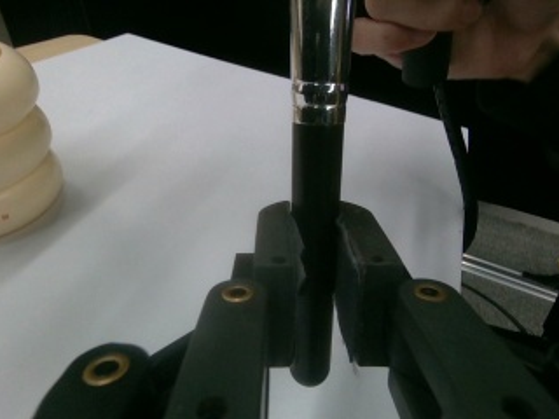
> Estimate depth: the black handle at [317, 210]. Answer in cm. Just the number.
8.3
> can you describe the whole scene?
a black gripper holds the dark handle of an upright object with a shiny metal part, over a white tabletop or sheet. a stacked, rounded cream-coloured object sits at the left edge. at the upper right a person's hand is holding something black with a cable, and a grey floor shows at the lower right.
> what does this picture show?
a black gripper is holding a black-handled object with a shiny silver section above a white surface.
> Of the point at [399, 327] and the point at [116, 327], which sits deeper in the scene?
point at [116, 327]
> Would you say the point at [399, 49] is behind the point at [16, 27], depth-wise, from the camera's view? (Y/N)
N
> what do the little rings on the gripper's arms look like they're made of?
brass or a similar gold-coloured metal
